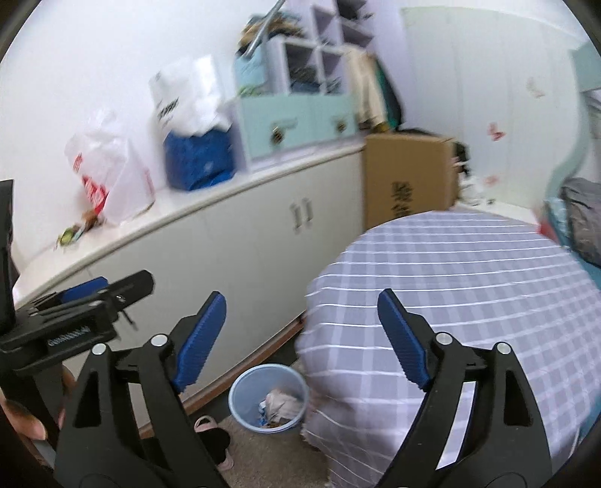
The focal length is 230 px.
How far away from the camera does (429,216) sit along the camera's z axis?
488mm

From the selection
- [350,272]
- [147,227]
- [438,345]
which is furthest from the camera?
[147,227]

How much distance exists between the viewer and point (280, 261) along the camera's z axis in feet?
2.961

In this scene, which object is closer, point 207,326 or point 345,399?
point 207,326

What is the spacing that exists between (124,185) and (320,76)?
3.238ft

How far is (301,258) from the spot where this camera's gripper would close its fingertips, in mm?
869

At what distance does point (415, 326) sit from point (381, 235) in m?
0.379

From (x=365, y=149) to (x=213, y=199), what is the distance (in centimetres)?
83.2

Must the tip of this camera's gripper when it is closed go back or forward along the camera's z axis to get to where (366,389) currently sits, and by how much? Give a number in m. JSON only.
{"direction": "forward", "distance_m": 0.052}

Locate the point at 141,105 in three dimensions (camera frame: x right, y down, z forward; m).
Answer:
(-0.701, -0.554, 0.717)

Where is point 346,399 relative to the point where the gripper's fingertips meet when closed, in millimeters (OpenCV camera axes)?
(42, 126, 48)

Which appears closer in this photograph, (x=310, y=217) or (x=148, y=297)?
(x=148, y=297)

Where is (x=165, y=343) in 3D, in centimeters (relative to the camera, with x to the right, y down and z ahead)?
(-5.0, 4.1, 6.6)

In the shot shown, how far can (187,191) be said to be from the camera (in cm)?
74.5

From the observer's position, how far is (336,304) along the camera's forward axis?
0.297m

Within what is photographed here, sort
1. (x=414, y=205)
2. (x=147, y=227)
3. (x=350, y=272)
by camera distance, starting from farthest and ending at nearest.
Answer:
(x=414, y=205)
(x=147, y=227)
(x=350, y=272)

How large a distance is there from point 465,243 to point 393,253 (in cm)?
15.9

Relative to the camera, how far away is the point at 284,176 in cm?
81.5

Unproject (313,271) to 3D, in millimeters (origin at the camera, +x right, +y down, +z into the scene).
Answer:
(56, 191, 1092)

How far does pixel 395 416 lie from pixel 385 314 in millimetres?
145

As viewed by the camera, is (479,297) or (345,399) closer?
(345,399)

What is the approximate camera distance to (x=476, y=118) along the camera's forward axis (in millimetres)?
1108

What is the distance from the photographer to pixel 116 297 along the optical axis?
100 mm

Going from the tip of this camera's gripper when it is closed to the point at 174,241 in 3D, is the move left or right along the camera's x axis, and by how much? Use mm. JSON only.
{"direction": "left", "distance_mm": 354}

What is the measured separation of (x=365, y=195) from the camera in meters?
1.245

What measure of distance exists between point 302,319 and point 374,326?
938 millimetres

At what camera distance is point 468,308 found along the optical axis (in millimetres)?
239
